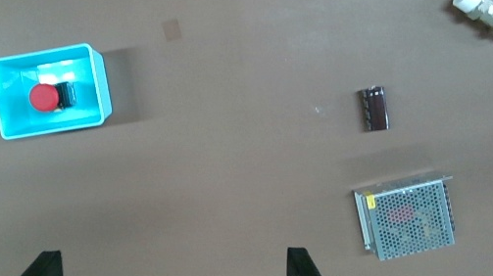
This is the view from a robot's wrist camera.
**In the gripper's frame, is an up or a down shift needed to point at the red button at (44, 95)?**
Up.

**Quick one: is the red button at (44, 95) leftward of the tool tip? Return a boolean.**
True

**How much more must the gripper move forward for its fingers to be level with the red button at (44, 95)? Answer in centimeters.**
33.9 centimeters.

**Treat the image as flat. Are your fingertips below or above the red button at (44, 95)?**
Below.

